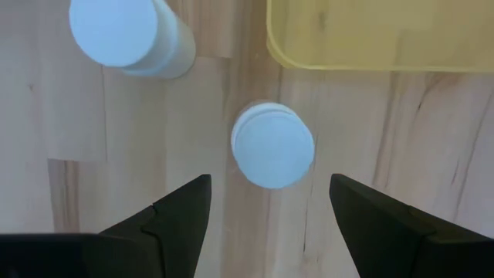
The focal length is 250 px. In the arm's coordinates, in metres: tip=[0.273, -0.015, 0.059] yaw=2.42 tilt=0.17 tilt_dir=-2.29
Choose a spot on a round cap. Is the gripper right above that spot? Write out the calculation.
Round cap: at (272, 136)
Where the gripper would land: (271, 180)
Offset right in the picture ≈ 0.000 m
Offset up in the picture ≈ 0.020 m
Picture right, in the arm's axes = (cos(yaw), sin(yaw)) = (cos(2.42), sin(2.42)) = (-0.751, 0.661)
Picture up, in the arm's axes = (-sin(yaw), cos(yaw)) = (-0.661, -0.751)
Move = offset right * picture right + offset up * picture up = 0.000 * (-0.751, 0.661) + 0.020 * (-0.661, -0.751) = (-0.013, -0.015) m
New position = tip + move = (0.273, -0.015) + (-0.013, -0.015) = (0.260, -0.030) m
Length of the move = sqrt((-0.013)^2 + (-0.015)^2) = 0.01985 m
Lined up (within 0.02 m)? 0.01985 < 0.02, so yes
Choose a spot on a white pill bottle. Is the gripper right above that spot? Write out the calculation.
White pill bottle: at (131, 34)
Where the gripper would land: (271, 180)
Offset right in the picture ≈ -0.057 m
Offset up in the picture ≈ 0.062 m
Picture right, in the arm's axes = (cos(yaw), sin(yaw)) = (cos(2.42), sin(2.42)) = (-0.751, 0.661)
Picture up, in the arm's axes = (-sin(yaw), cos(yaw)) = (-0.661, -0.751)
Move = offset right * picture right + offset up * picture up = -0.057 * (-0.751, 0.661) + 0.062 * (-0.661, -0.751) = (0.002, -0.084) m
New position = tip + move = (0.273, -0.015) + (0.002, -0.084) = (0.275, -0.099) m
Length of the move = sqrt(0.002^2 + (-0.084)^2) = 0.084 m
Lined up (within 0.02 m)? 0.084 >= 0.02, so no
